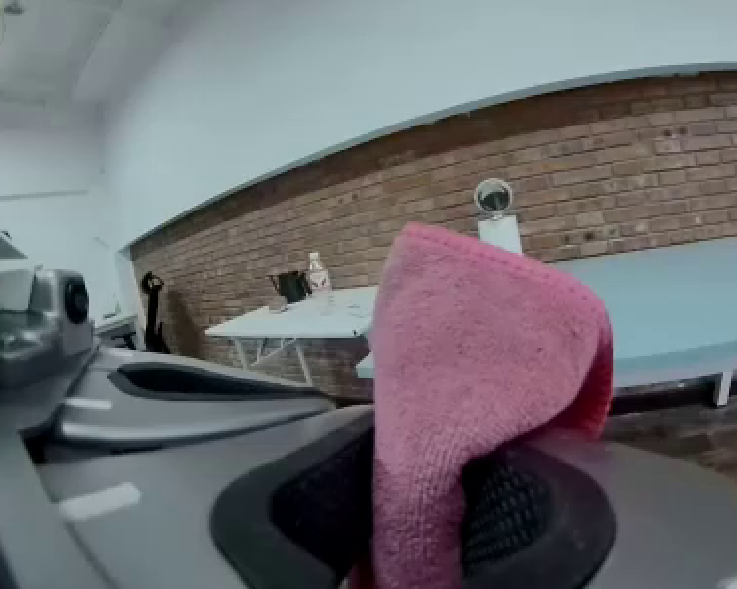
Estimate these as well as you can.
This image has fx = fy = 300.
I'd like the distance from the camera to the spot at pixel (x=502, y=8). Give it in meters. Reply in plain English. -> About 0.74 meters.
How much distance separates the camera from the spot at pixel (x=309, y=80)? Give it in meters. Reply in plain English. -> Around 1.22 meters.
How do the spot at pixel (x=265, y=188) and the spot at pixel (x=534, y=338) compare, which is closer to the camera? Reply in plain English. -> The spot at pixel (x=534, y=338) sits closer.
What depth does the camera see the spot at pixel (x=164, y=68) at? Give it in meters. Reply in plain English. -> Close to 1.84 meters.
